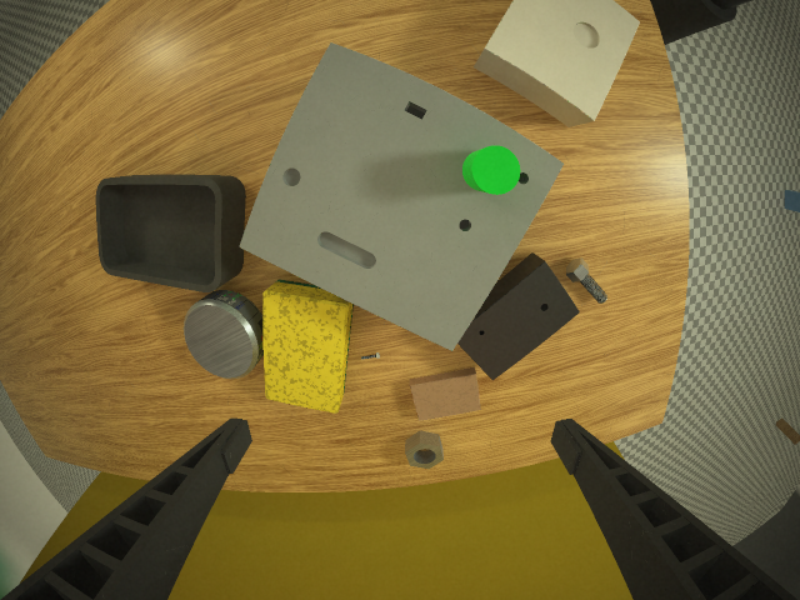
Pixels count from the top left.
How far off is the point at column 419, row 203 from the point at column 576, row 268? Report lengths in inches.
about 6 inches
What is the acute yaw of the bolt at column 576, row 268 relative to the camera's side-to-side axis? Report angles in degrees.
about 39°
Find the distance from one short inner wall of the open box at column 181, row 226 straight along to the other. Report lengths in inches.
about 6 inches
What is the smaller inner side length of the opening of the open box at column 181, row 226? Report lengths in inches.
about 3 inches
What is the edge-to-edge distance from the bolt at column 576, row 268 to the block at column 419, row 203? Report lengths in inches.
about 3 inches
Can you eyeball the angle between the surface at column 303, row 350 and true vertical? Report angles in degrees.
about 90°
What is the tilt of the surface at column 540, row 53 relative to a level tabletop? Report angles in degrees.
about 0°
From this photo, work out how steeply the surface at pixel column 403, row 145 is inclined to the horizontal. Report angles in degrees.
about 0°
